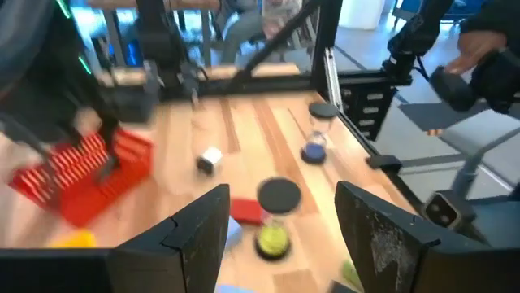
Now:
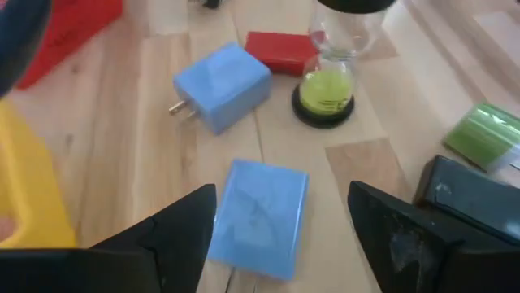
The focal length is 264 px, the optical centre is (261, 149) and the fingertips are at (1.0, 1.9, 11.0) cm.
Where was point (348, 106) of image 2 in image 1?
[288, 247]
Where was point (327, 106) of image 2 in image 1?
[274, 249]
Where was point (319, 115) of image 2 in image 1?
[270, 254]
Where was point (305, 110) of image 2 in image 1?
[261, 251]
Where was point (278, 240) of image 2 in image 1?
out of view
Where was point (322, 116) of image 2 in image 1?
[271, 255]
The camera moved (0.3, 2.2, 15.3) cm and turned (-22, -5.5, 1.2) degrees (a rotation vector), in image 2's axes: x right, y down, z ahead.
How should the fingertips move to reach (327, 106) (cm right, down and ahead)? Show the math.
In image 1: (274, 249)
Lens distortion: small
With the camera's turn undone = (274, 249) rotated by (22, 5.5, -1.2) degrees = (299, 143)
Shift in y = 143 - 106 = 37 px
Pixels from centre = 143 - 149 = -6 px
Depth = (focal length * move down - pixels from centre * move ahead) / shift = (264 * 2.2 - (-6) * 15.3) / 37 = (580.8 - (-91.8)) / 37 = 672.6 / 37 = 18.2 cm
Right of the camera = (x - centre x) * depth / focal length = (327 - 261) * 18.2 / 264 = 4.5 cm
Down from the camera = (y - centre y) * depth / focal length = (106 - 149) * 18.2 / 264 = -3.0 cm
Offset = (right, down, depth) - fingertips = (4.5, -3.0, 18.2) - (1.0, 1.9, 11.0) = (3.5, -4.9, 7.2) cm
Is that point where the fingertips would close? no
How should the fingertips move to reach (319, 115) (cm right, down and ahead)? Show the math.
In image 1: (270, 254)
Lens distortion: small
With the camera's turn undone = (270, 254) rotated by (22, 5.5, -1.2) degrees = (295, 147)
Shift in y = 147 - 115 = 32 px
Pixels from centre = 147 - 149 = -2 px
Depth = (focal length * move down - pixels from centre * move ahead) / shift = (264 * 2.2 - (-2) * 15.3) / 32 = (580.8 - (-30.6)) / 32 = 611.4 / 32 = 19.1 cm
Right of the camera = (x - centre x) * depth / focal length = (319 - 261) * 19.1 / 264 = 4.2 cm
Down from the camera = (y - centre y) * depth / focal length = (115 - 149) * 19.1 / 264 = -2.5 cm
Offset = (right, down, depth) - fingertips = (4.2, -2.5, 19.1) - (1.0, 1.9, 11.0) = (3.2, -4.4, 8.1) cm
Is that point where the fingertips would close? no
